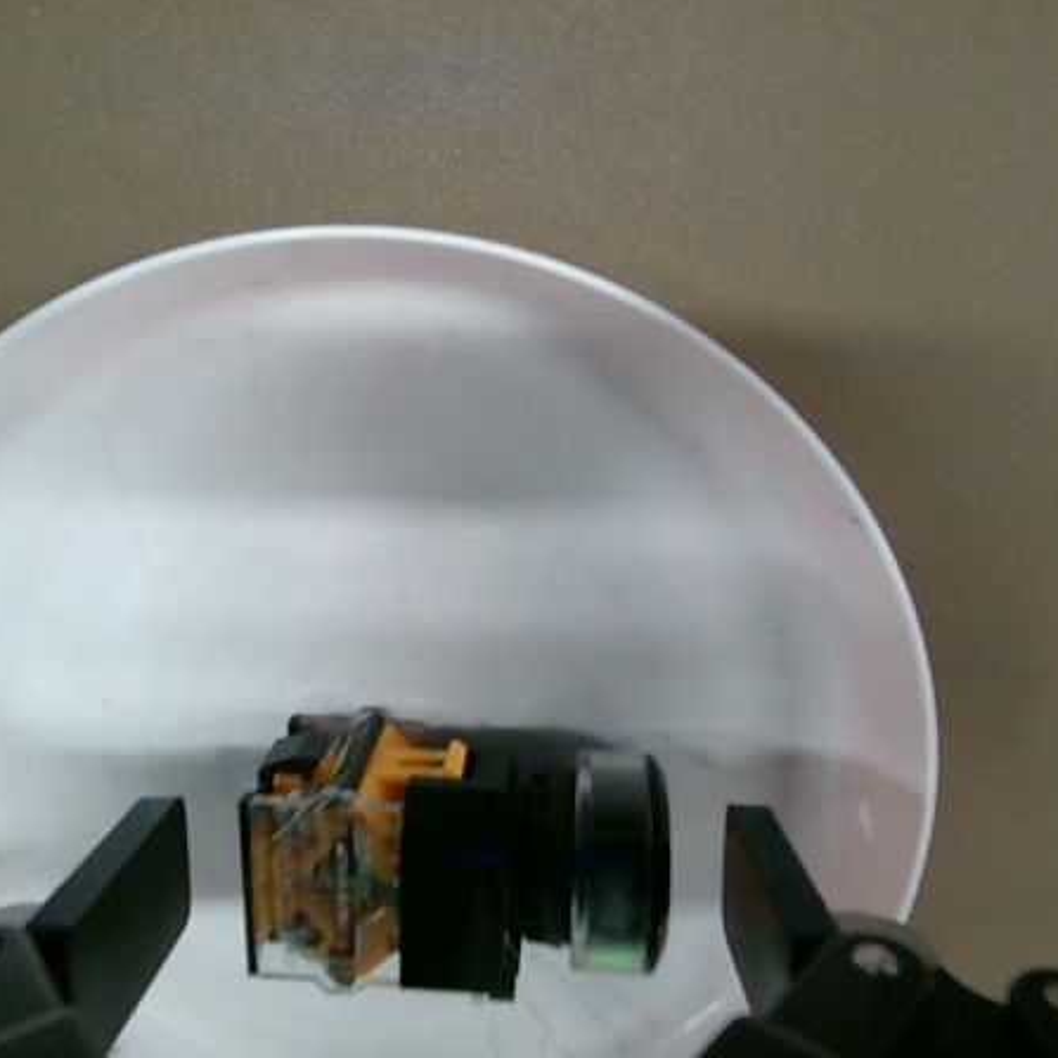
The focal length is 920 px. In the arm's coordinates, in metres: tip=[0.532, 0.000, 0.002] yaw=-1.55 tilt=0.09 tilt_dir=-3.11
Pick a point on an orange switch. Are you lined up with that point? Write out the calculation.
Orange switch: at (389, 857)
Going straight down, the gripper lands at: (463, 827)
Offset right in the image: about -0.011 m
Offset up in the image: about 0.008 m (measured parallel to the ground, though from here the point appears below the landing spot)
Image right, in the arm's axes = (cos(yaw), sin(yaw)) = (cos(-1.55), sin(-1.55)) = (0.021, -1.000)
Image up, in the arm's axes = (-sin(yaw), cos(yaw)) = (1.000, 0.021)
Move = offset right * image right + offset up * image up = -0.011 * (0.021, -1.000) + 0.008 * (1.000, 0.021) = (0.008, 0.011) m
Goal = tip + move = (0.532, 0.000) + (0.008, 0.011) = (0.540, 0.011) m
Length of the move = sqrt(0.008^2 + 0.011^2) = 0.014 m
Lined up (within 0.02 m)? 0.014 < 0.02, so yes
